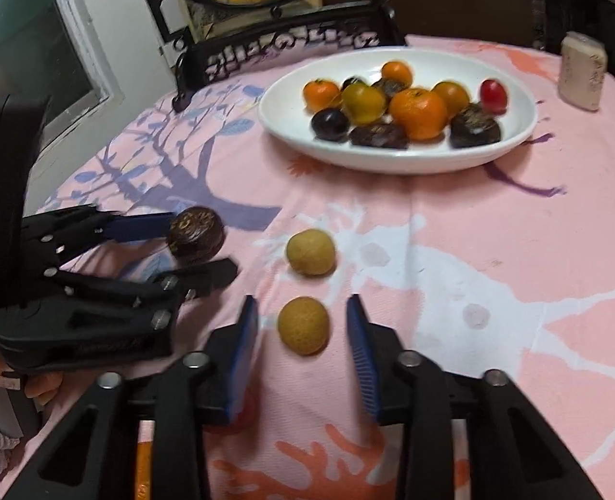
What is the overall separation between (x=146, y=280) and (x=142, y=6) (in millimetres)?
1471

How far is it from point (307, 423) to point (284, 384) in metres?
0.022

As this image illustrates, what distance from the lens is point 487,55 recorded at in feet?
1.114

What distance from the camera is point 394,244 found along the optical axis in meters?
0.161

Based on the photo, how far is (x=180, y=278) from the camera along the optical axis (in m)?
0.133

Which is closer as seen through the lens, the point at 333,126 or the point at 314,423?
the point at 314,423

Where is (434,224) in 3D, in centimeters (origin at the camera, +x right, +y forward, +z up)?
(7.4, 16.2, 1.4)

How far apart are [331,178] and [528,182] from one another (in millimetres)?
147

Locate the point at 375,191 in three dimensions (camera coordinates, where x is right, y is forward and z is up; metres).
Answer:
(0.045, 0.190, 0.039)

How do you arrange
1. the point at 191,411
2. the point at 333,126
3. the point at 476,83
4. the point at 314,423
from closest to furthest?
the point at 191,411 < the point at 314,423 < the point at 333,126 < the point at 476,83

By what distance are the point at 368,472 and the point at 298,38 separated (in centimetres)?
52.6

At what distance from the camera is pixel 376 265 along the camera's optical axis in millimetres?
155

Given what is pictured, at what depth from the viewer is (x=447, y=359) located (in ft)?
0.375

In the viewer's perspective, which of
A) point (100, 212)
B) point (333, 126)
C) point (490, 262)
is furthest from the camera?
point (333, 126)

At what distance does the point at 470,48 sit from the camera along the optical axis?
0.366 m

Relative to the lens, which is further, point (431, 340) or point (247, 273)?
point (247, 273)

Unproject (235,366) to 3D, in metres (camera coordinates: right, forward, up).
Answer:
(-0.021, 0.081, -0.034)

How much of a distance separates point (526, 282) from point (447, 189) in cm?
8.1

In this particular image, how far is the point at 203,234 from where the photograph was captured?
17.5 cm

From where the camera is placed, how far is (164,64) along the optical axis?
1.103 metres

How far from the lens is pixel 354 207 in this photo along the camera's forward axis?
18.6 cm

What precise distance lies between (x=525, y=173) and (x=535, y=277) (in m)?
0.093

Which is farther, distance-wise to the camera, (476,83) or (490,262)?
(476,83)
